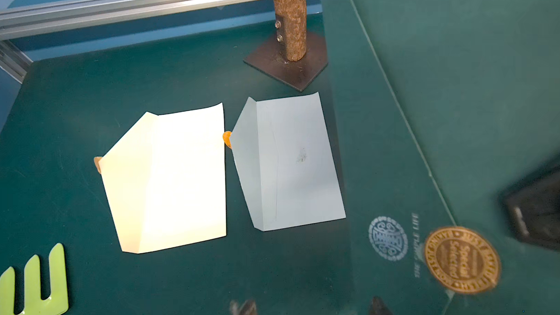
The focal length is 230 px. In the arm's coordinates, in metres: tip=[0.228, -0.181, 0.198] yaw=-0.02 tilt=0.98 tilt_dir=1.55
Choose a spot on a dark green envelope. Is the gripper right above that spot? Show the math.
Dark green envelope: pixel (487, 89)
Spot straight below the gripper: (312, 307)
Offset right in the picture ~ 0.063 m
Offset up in the picture ~ 0.062 m
Picture right, in the arm's axes = (cos(yaw), sin(yaw)) = (cos(-0.02), sin(-0.02)) = (1.000, -0.020)
Picture up, in the arm's axes = (-sin(yaw), cos(yaw)) = (0.020, 1.000)
Move = offset right * picture right + offset up * picture up = 0.063 * (1.000, -0.020) + 0.062 * (0.020, 1.000) = (0.064, 0.061) m
Goal = tip + move = (0.228, -0.181) + (0.064, 0.061) = (0.292, -0.120) m
Distance to move = sqrt(0.064**2 + 0.061**2) = 0.088 m
Lined up (within 0.02 m)? 0.088 >= 0.02, so no
